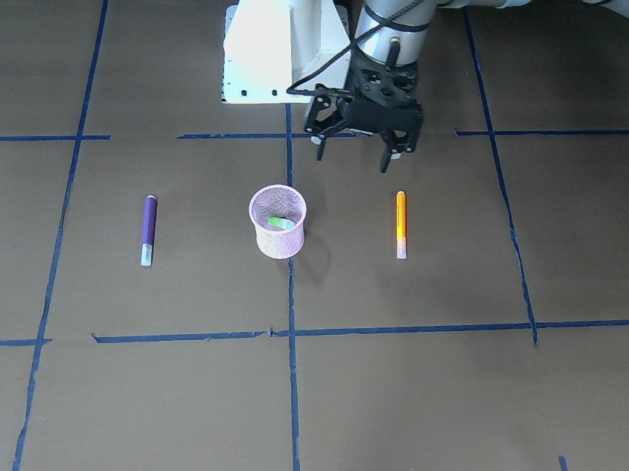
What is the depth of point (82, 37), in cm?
107.0
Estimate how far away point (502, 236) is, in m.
0.928
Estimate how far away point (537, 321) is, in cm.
85.9
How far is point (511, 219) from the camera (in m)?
0.940
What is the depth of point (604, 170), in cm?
100.0
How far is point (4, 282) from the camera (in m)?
0.848
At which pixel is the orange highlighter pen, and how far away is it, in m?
(400, 199), 0.935 m
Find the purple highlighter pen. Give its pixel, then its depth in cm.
(149, 225), 89.2 cm
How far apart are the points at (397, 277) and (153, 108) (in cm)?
58.1
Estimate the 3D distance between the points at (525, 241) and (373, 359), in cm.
35.7
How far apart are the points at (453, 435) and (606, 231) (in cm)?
48.0
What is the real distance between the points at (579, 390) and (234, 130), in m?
0.761
